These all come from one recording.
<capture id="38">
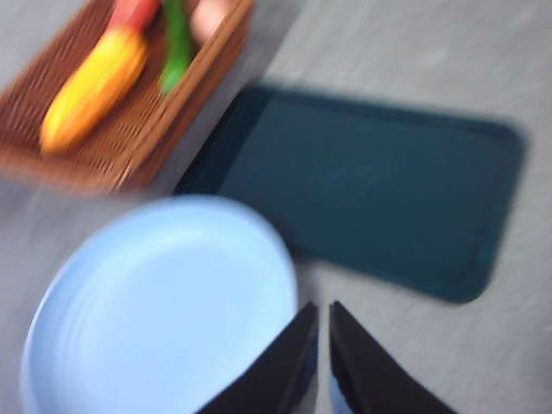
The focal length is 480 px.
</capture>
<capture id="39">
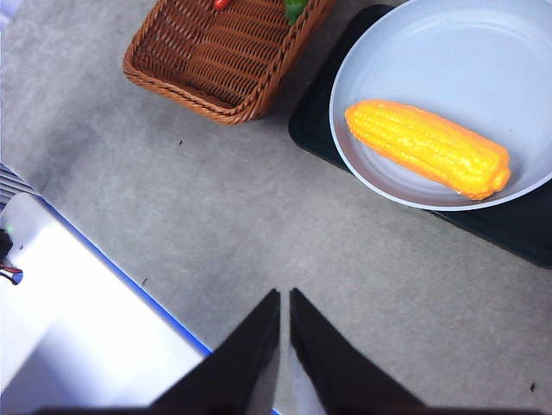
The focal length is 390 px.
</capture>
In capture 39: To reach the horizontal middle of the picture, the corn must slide left.
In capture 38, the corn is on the left.
